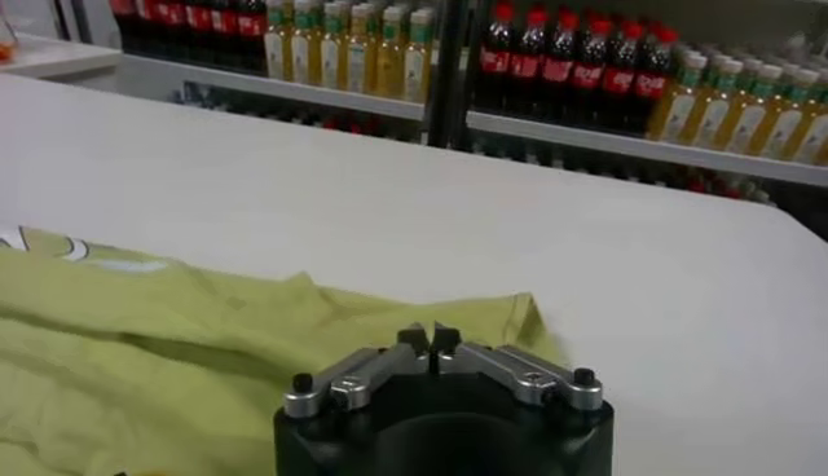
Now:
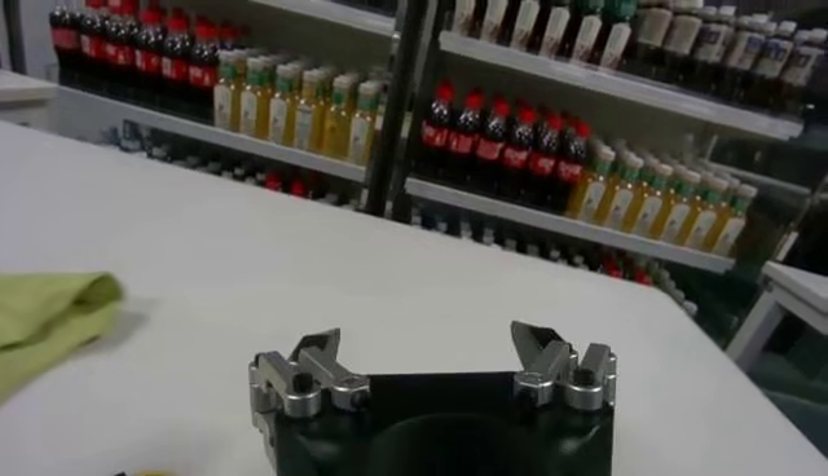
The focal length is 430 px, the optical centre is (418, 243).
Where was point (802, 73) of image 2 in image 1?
out of view
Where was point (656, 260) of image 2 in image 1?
[752, 180]
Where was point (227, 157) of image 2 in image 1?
[283, 108]
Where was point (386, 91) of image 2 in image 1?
[440, 18]
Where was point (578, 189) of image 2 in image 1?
[661, 105]
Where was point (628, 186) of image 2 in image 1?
[722, 97]
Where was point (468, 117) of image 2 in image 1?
[532, 35]
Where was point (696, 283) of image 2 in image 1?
[801, 204]
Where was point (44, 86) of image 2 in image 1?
[108, 53]
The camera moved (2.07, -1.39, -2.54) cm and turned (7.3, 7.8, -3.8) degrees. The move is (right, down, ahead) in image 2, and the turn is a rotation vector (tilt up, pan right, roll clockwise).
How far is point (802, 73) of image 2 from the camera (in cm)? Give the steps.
Same point in image 1: out of view, so can't triangulate
Depth by eye ≈ 98.6 cm
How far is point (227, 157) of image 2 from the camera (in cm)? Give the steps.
Same point in image 1: (283, 108)
Lens distortion: small
With the camera's turn undone = (283, 108) rotated by (-7.3, -7.8, 3.8) degrees = (229, 150)
Shift in y = 150 - 157 = -7 px, too small to triangulate
Depth by eye ≈ 136.2 cm
